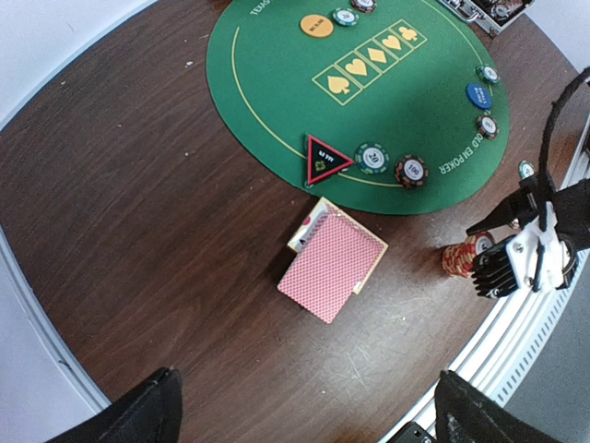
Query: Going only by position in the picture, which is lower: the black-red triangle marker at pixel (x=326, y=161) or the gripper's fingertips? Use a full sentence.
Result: The gripper's fingertips are lower in the picture.
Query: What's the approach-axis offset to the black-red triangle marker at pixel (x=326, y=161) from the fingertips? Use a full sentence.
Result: The forward distance from the fingertips along the tool axis to the black-red triangle marker at pixel (x=326, y=161) is 28.7 centimeters.
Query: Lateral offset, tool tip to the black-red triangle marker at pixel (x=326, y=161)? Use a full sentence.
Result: I need to move sideways to line up with the black-red triangle marker at pixel (x=326, y=161), and the move is 2.3 centimeters to the right.
